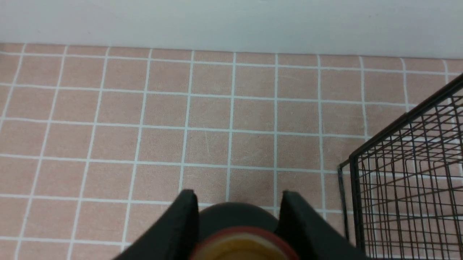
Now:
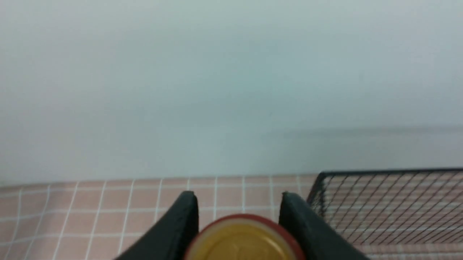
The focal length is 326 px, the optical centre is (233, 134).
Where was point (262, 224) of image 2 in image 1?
on the gripper
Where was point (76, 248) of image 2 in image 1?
[23, 139]
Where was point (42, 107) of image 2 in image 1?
out of view
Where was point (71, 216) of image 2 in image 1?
[15, 94]
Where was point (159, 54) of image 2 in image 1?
out of view
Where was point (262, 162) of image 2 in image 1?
[314, 29]
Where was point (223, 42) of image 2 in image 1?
out of view
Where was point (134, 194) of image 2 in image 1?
[109, 68]
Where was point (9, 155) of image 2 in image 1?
out of view
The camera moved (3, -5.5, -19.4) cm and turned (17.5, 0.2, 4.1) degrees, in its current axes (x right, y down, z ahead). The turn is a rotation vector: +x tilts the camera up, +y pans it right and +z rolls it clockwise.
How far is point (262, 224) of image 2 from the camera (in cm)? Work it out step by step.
Match in image 1: it moves with the camera, so can't triangulate
Depth ≈ 8.3 cm
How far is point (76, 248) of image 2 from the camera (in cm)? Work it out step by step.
Match in image 1: (23, 139)
Lens distortion: small
With the camera's turn undone = (23, 139) rotated by (-17.5, -0.2, -4.1) degrees = (13, 259)
Disparity in x = 13 - 76 = -63 px
Pixels from centre = 13 - 233 = -220 px
Depth = (focal length × move right - pixels from centre × move ahead) / disparity = (326 × 3 - (-220) × (-19.4)) / (-63) = (978 - 4268) / (-63) = -3290 / (-63) = 52.2 cm
